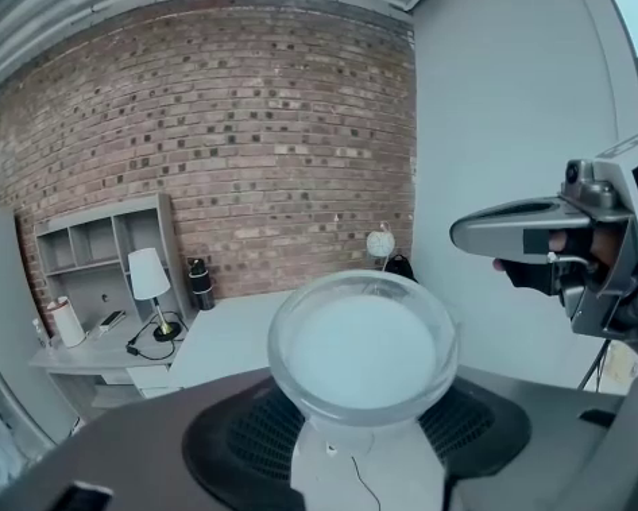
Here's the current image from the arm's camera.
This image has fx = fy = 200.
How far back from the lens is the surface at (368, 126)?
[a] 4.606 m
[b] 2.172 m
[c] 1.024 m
c
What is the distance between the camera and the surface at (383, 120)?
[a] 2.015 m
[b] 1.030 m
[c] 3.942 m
b
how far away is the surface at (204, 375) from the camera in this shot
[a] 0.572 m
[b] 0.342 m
a
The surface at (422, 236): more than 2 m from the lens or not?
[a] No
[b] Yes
a
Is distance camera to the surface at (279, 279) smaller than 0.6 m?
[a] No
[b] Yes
a
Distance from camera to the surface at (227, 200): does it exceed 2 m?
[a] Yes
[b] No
b
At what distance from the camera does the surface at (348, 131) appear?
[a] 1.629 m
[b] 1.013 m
b
